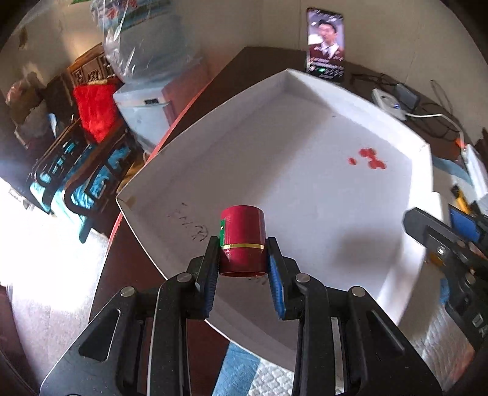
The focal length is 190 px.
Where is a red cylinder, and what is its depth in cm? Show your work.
Pixel: (243, 233)
Opposite edges: (220, 241), (264, 241)
Apparent size = 264 - 220 = 44 px
Real size: about 2.6 cm
Distance = focal length * real size / apparent size = 190 * 2.6 / 44 = 11.2 cm
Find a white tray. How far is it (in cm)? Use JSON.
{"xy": [275, 149], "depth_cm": 20.9}
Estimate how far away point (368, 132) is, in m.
0.219
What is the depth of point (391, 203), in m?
0.165
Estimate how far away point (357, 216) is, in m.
0.162
